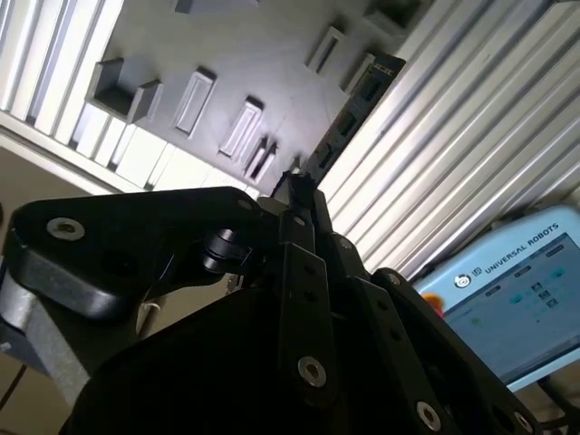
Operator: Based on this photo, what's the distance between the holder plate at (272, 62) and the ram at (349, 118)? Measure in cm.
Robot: 18.1 centimetres
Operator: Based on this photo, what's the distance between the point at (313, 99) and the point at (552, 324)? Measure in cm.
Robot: 37.6 centimetres
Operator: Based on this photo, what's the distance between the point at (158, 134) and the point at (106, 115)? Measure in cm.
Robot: 5.1 centimetres
